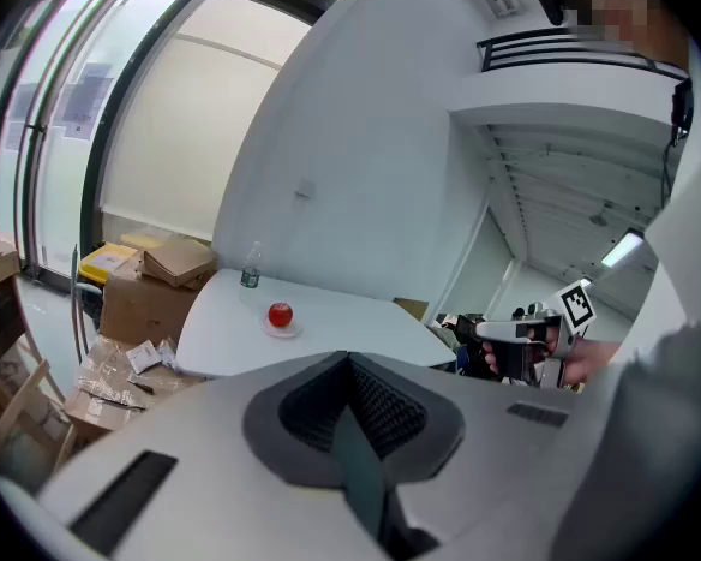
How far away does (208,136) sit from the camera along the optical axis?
2.067 ft

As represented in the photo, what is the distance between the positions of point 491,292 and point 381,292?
4.524 metres

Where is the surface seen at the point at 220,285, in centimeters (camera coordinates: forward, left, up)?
(61.6, 50.6, -2.5)

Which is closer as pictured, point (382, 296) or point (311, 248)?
point (311, 248)

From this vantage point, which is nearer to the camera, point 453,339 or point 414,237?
point 414,237

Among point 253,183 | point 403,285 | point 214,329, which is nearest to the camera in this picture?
point 214,329

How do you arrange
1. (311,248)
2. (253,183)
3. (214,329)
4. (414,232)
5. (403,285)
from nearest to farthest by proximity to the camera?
(214,329) → (253,183) → (311,248) → (414,232) → (403,285)

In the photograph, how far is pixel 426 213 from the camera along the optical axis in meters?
1.342

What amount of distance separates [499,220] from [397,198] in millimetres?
2784

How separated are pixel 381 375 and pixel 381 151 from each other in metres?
1.174

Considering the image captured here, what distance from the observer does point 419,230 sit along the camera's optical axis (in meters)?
1.379

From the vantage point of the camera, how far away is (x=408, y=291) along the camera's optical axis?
1644 millimetres

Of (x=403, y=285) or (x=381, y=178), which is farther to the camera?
(x=403, y=285)

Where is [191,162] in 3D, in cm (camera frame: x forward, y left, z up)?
(65.1, 84.1, 60.9)

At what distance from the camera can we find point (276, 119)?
602 millimetres

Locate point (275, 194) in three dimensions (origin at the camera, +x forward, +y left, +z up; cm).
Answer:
(76.2, 35.5, 40.6)

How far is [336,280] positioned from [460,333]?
199.0 cm

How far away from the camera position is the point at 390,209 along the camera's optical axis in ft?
3.744

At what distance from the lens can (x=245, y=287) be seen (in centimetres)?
56.5

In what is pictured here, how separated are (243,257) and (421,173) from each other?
1.288 meters

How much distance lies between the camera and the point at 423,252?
152.5cm

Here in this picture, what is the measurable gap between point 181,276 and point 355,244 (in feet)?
2.978

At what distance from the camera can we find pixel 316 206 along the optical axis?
891 mm
